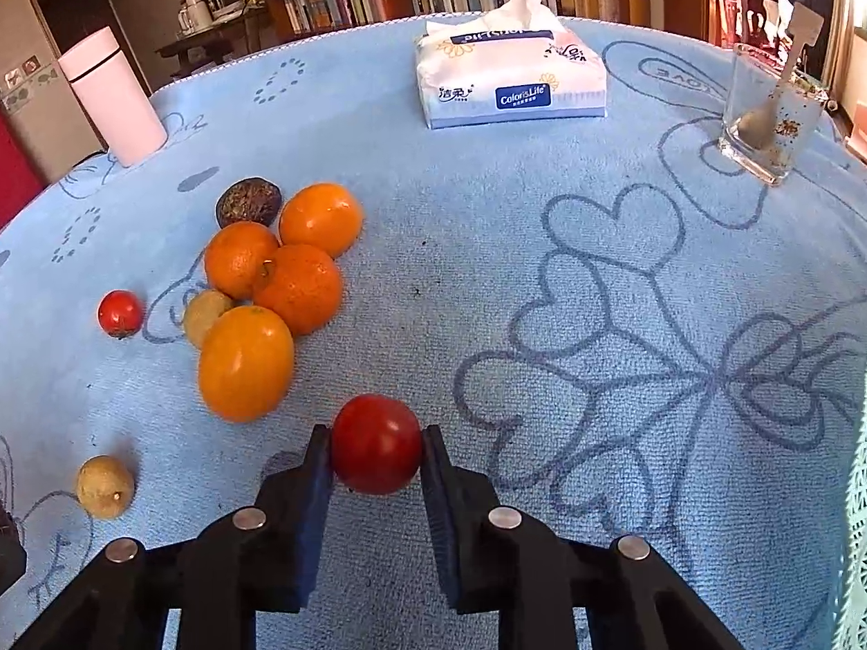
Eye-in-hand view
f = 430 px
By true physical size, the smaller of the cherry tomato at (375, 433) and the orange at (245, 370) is the cherry tomato.
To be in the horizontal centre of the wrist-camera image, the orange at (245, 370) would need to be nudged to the right.
